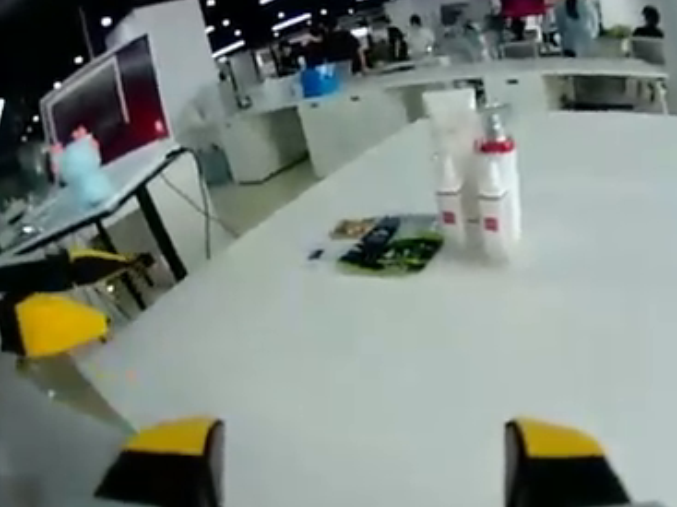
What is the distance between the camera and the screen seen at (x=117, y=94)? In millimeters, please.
616mm.
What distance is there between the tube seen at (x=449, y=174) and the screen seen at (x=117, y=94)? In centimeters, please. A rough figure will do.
63cm.
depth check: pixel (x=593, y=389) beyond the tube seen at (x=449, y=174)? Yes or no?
No.
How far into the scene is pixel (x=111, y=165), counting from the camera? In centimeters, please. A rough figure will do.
64cm.
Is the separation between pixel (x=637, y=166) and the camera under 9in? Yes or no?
No.
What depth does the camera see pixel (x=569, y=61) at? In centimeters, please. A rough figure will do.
230cm.
